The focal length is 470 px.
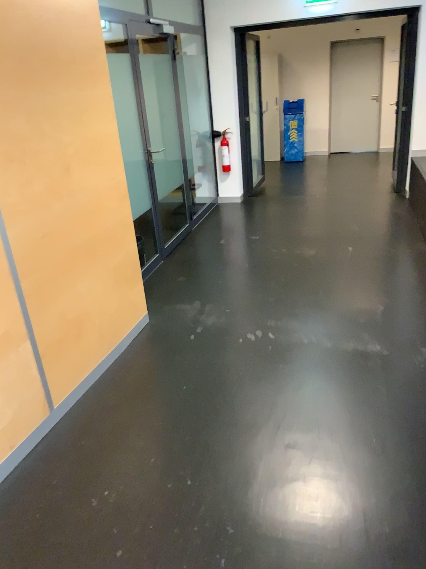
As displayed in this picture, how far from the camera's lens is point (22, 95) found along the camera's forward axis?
203 centimetres

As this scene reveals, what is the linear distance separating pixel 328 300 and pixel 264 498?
1.90 meters

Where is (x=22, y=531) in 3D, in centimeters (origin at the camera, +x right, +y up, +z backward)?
(-68, -91, -169)

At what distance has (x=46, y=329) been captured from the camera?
88.0 inches

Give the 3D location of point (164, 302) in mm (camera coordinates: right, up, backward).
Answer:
(-369, -185, -3641)

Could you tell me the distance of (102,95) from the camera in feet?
8.69

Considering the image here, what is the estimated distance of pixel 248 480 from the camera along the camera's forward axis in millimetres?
1866

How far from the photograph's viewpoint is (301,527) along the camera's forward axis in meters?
1.64

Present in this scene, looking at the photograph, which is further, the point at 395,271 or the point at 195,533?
the point at 395,271

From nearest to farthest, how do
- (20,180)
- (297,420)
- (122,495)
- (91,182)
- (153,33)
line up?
(122,495), (20,180), (297,420), (91,182), (153,33)

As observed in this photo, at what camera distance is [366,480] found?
183 centimetres

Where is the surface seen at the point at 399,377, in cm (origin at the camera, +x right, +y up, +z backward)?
(98, -52, -247)

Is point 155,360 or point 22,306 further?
point 155,360

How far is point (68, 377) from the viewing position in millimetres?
2430

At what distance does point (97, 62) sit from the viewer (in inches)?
102

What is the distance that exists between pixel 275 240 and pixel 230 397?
257 cm

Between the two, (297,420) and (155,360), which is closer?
(297,420)

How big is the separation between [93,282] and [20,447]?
37.8 inches

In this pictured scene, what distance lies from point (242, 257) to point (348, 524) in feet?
9.57

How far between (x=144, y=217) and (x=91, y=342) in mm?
2089

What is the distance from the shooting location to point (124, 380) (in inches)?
104

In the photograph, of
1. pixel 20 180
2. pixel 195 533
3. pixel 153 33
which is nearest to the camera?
pixel 195 533

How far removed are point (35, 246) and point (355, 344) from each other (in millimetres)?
1881
